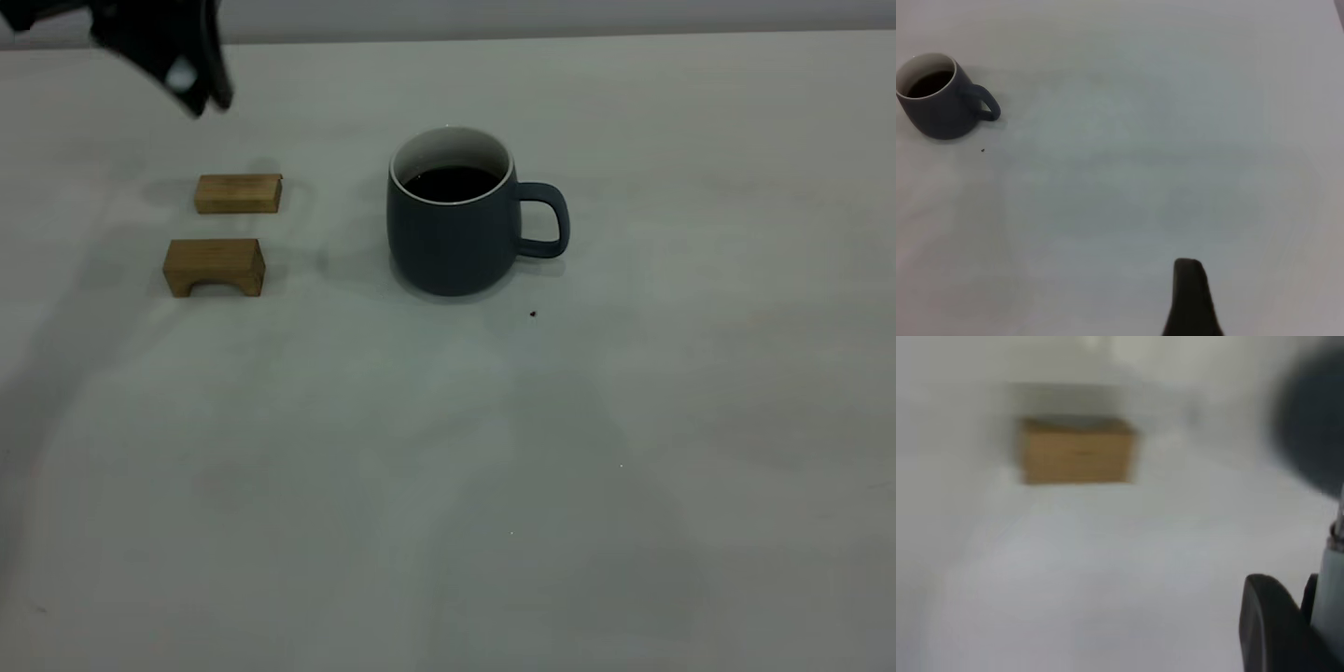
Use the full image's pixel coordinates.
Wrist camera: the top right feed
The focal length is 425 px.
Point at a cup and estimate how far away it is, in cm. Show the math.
Location: (939, 105)
Opposite edges: (912, 120), (969, 77)
Size in the image = √((969 − 912)² + (120 − 77)²) = 71 px
Actual size ≈ 9.3 cm
Distance = focal length × actual size / size in the image = 425 × 9.3 / 71 = 55.7 cm
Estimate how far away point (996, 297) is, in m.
0.482
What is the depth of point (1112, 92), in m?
0.624
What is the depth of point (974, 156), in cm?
57.7
